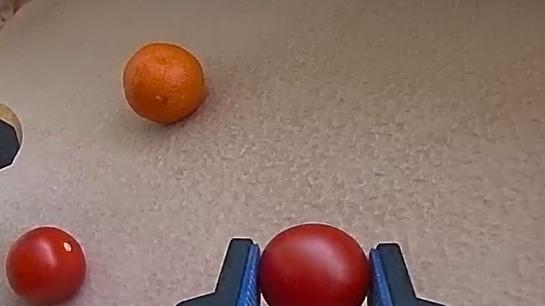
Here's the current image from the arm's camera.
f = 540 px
(1) If the gripper is at the image centre, which way, left or right, must it move in the image to get away from the small orange fruit at (164, 79)?
Solution: right
(2) If the camera's view of one object were obstructed by the other after lining them up, which would be getting obstructed, the small orange fruit at (164, 79) or the red tomato at (311, 265)?
Solution: the small orange fruit
(3) Which arrow key, right or left, moves a cursor on this image from the red tomato at (311, 265) toward the small orange fruit at (164, 79)?
Solution: left
(4) If a flash went off at the camera, which object would its light reach first, the red tomato at (311, 265) or the small orange fruit at (164, 79)?
Solution: the red tomato
